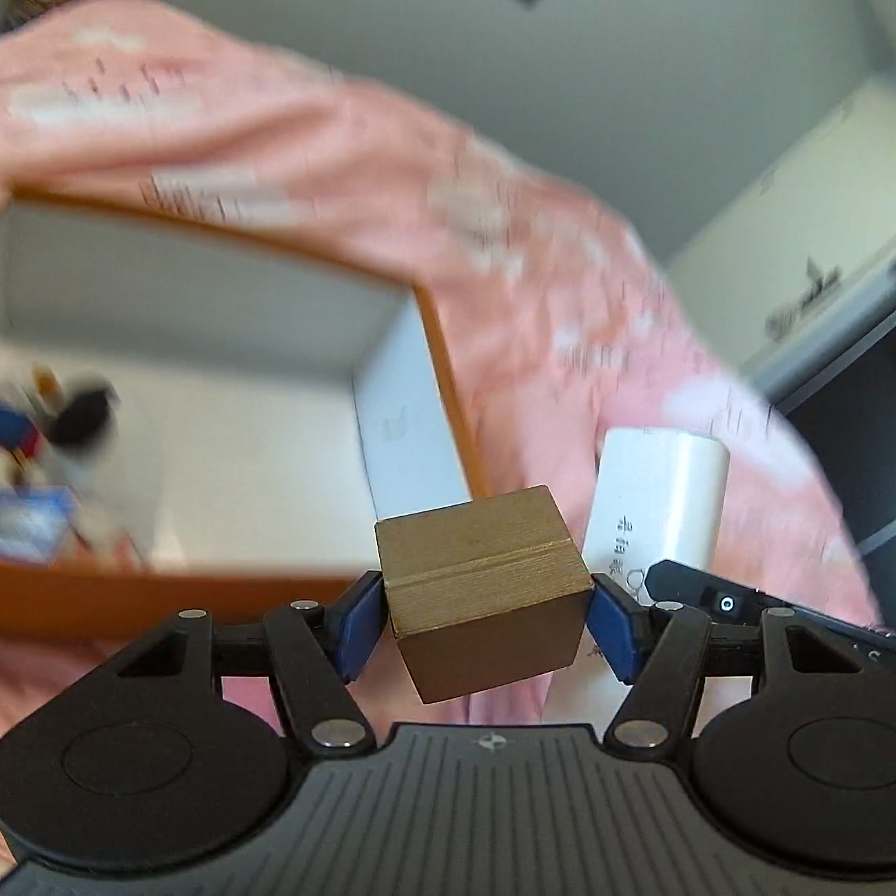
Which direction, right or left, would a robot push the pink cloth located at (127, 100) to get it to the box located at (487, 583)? right
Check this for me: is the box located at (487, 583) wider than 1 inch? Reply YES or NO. YES
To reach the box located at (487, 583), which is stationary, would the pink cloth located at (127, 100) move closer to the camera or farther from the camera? closer
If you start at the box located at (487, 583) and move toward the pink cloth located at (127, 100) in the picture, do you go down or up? up
